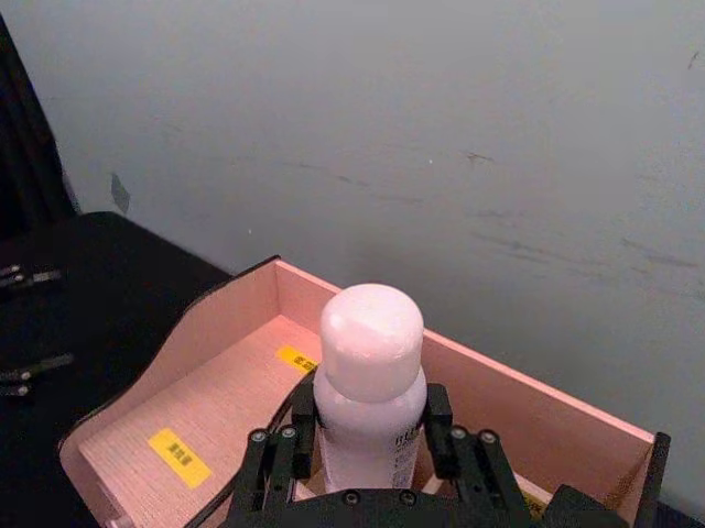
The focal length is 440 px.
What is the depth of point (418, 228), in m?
0.36
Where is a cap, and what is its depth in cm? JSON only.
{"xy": [370, 321], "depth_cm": 13.3}
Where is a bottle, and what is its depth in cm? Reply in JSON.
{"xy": [370, 380], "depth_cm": 13.4}
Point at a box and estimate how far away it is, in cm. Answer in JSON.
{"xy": [238, 351], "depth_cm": 33.8}
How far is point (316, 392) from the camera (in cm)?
14.9
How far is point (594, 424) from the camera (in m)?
0.22
